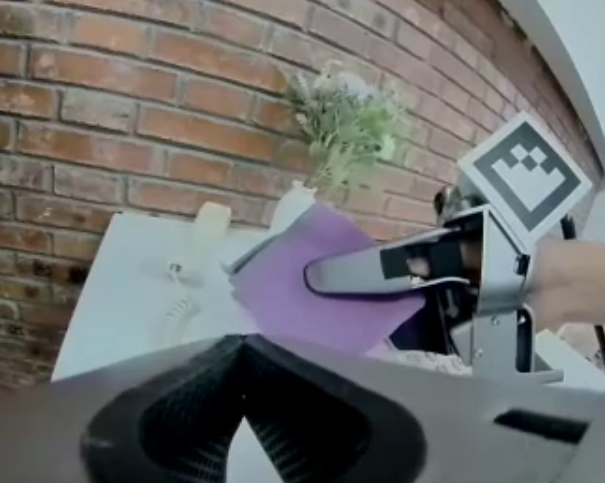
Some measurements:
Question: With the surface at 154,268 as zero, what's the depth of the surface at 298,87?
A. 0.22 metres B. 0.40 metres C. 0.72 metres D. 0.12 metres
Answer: D. 0.12 metres

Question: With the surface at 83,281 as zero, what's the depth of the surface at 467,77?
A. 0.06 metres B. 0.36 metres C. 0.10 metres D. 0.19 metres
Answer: D. 0.19 metres

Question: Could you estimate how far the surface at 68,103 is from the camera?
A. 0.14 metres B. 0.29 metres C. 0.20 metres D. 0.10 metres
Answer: B. 0.29 metres

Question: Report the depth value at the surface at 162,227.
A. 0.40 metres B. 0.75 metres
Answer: A. 0.40 metres

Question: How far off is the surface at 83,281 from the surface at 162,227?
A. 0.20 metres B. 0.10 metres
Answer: A. 0.20 metres

